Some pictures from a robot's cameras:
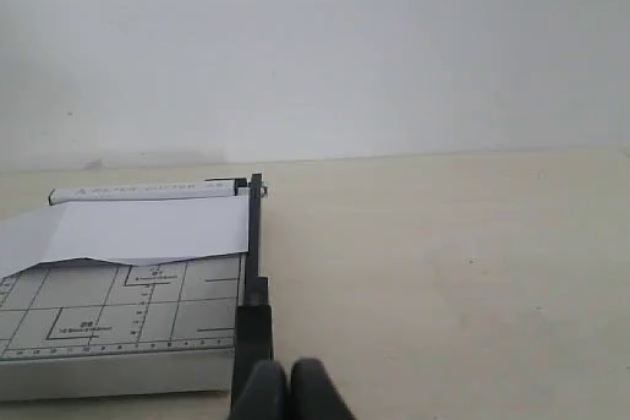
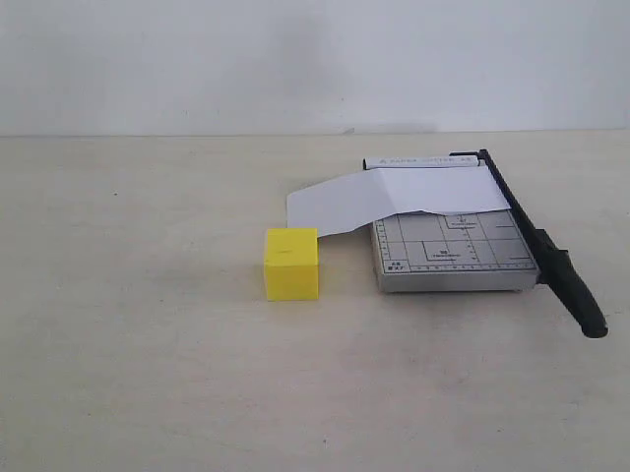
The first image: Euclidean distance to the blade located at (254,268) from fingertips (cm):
32
